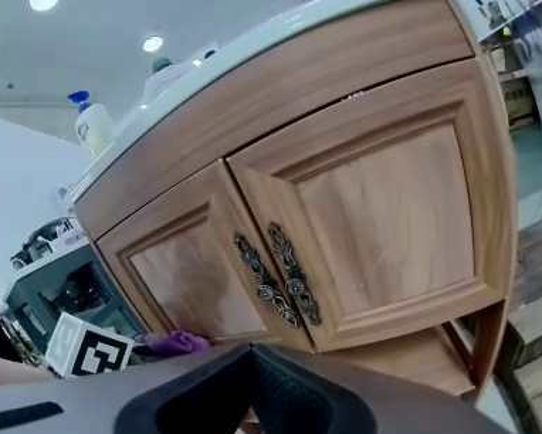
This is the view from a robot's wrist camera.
Find the real distance, not the image one, between the spot at pixel column 308, row 142 and the spot at pixel column 304, row 258. Use cm. Use a full sentence.
Answer:
Measured in 3D, the distance from the spot at pixel column 308, row 142 to the spot at pixel column 304, row 258 is 12.0 cm.
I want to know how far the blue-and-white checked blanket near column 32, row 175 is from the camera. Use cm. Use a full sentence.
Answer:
The camera can't see the blue-and-white checked blanket from here.
Along the viewing direction, how far away is the cloth, in cm? Use a full sentence.
Answer:
The distance from the camera to the cloth comes out to 28.0 cm.
